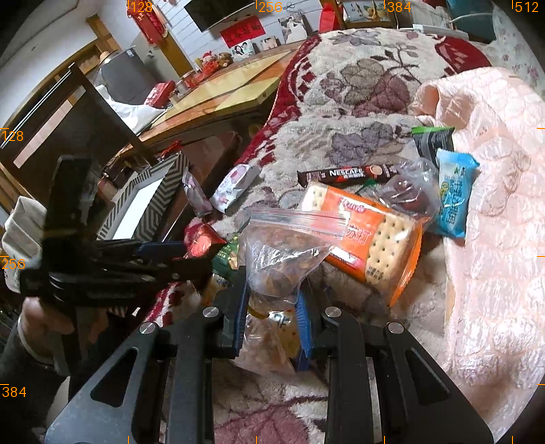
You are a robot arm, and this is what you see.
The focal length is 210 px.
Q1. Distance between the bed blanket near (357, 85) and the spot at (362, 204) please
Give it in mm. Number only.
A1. 299

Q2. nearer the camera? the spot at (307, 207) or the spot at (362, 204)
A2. spot at (362, 204)

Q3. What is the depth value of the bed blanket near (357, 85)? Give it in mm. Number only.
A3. 304

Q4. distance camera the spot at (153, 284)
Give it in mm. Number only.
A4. 124

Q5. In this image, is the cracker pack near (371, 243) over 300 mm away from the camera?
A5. no

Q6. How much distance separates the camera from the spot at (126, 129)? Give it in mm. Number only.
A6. 494

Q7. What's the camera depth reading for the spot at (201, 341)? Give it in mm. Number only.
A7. 62

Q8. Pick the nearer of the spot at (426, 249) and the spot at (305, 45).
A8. spot at (426, 249)

